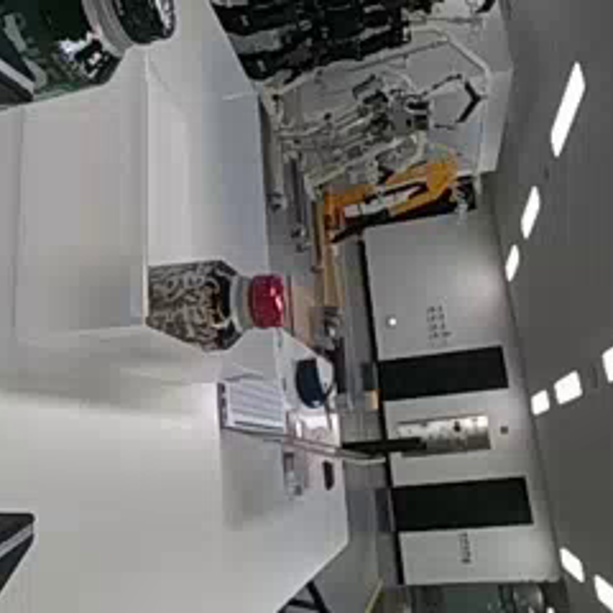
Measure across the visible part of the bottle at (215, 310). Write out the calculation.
Physical size ≈ 6.2 cm
Endpoints: (215, 261), (215, 351)
Apparent size = 351 − 261 = 90 px
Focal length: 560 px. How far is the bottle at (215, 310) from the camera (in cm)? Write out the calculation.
Distance = focal length × physical size / apparent size = 560 × 6.2 / 90 = 38.6 cm
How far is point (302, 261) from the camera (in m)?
5.108
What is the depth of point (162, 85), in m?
0.589
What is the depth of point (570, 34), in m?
4.845
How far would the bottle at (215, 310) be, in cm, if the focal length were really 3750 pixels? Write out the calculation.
Distance = focal length × physical size / apparent size = 3750 × 6.2 / 90 = 258.3 cm
